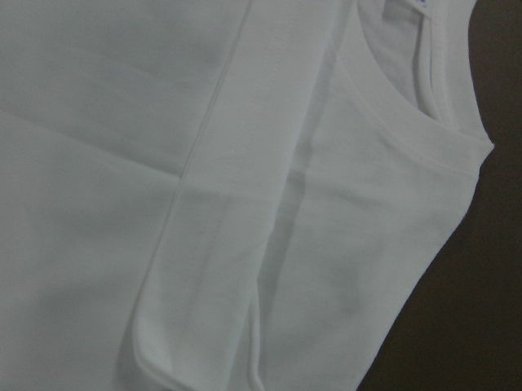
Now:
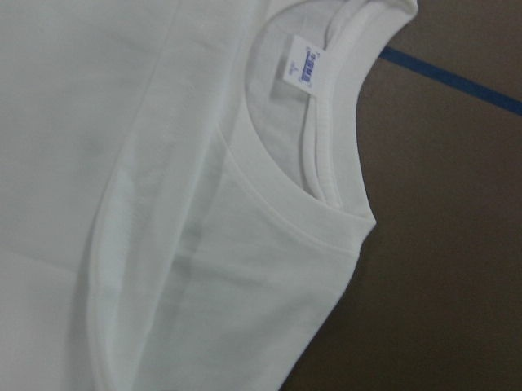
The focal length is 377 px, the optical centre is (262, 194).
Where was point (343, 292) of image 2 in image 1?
[464, 214]
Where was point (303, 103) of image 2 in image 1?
[415, 26]
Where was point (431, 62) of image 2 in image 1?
out of view
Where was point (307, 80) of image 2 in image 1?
[423, 1]
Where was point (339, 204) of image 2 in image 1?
[457, 127]
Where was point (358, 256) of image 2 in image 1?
[478, 178]
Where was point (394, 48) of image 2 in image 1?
out of view
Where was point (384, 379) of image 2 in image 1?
[506, 302]
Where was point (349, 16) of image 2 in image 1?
out of view
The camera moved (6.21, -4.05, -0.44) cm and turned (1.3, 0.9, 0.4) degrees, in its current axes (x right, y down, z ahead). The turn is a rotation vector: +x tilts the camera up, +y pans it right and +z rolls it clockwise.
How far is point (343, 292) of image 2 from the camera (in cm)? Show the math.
Match in image 1: (464, 214)
Lens distortion: small
With the camera's turn undone = (464, 214) rotated by (-1.3, -0.9, -0.4) degrees = (457, 221)
Disparity in x = 457 - 343 = 114 px
Pixels from centre = 457 - 262 = 195 px
Depth = (focal length × move right - pixels from centre × move ahead) / disparity = (377 × 6.21 - 195 × (-0.44)) / 114 = (2341.17 - (-85.8)) / 114 = 2426.97 / 114 = 21.3 cm
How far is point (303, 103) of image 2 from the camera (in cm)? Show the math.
Match in image 1: (415, 26)
Lens distortion: small
With the camera's turn undone = (415, 26) rotated by (-1.3, -0.9, -0.4) degrees = (406, 36)
Disparity in x = 406 - 303 = 103 px
Pixels from centre = 406 - 262 = 144 px
Depth = (focal length × move right - pixels from centre × move ahead) / disparity = (377 × 6.21 - 144 × (-0.44)) / 103 = (2341.17 - (-63.36)) / 103 = 2404.53 / 103 = 23.3 cm
